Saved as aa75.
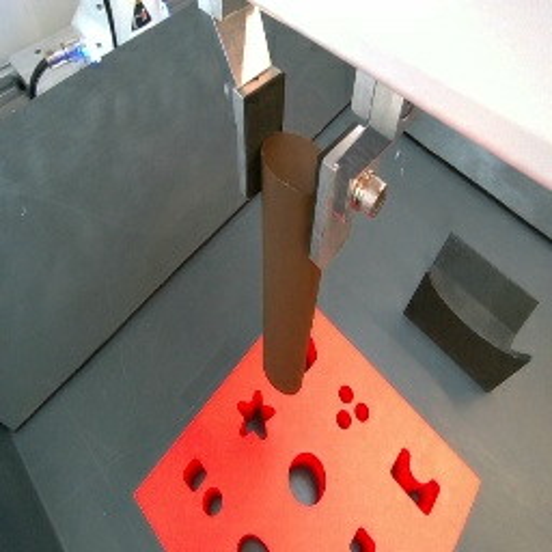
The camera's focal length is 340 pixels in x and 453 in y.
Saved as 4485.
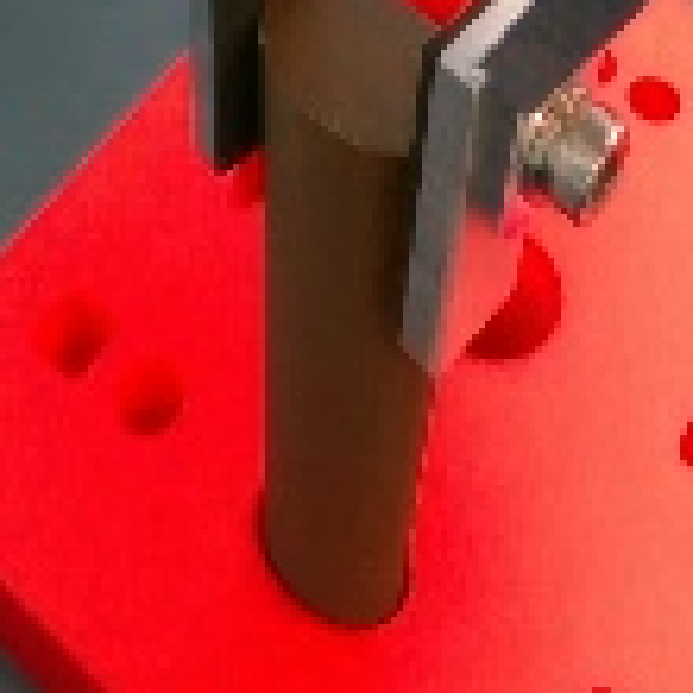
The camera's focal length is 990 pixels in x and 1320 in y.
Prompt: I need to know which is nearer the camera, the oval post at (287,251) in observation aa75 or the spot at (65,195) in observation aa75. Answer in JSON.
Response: {"result": "oval post at (287,251) in observation aa75"}

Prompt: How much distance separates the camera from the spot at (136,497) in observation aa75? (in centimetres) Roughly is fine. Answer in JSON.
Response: {"result_cm": 30}

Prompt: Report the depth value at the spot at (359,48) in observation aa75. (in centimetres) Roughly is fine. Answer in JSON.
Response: {"result_cm": 7}

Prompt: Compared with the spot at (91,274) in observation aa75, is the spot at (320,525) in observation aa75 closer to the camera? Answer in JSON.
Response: {"result": true}

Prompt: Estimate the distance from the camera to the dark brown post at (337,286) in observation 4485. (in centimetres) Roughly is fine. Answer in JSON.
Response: {"result_cm": 15}

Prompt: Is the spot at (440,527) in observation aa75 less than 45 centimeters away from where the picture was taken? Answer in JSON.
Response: {"result": true}

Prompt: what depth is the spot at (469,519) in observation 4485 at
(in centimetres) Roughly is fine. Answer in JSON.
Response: {"result_cm": 22}

